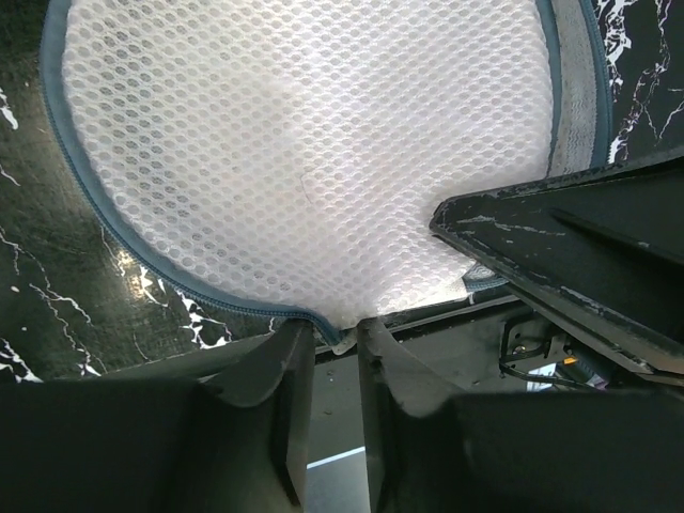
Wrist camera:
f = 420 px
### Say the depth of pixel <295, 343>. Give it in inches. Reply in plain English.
The camera is separated from pixel <295, 343> by 4.2 inches.

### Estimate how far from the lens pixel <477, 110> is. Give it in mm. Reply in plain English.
In camera coordinates, pixel <477, 110> has a depth of 134 millimetres.

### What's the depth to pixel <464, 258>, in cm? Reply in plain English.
From the lens, pixel <464, 258> is about 13.7 centimetres away.

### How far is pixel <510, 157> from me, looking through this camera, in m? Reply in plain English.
Relative to the camera, pixel <510, 157> sits at a depth of 0.136 metres.

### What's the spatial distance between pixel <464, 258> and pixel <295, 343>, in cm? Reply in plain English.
The distance separating pixel <464, 258> and pixel <295, 343> is roughly 6.4 centimetres.

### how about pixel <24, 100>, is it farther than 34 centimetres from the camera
no

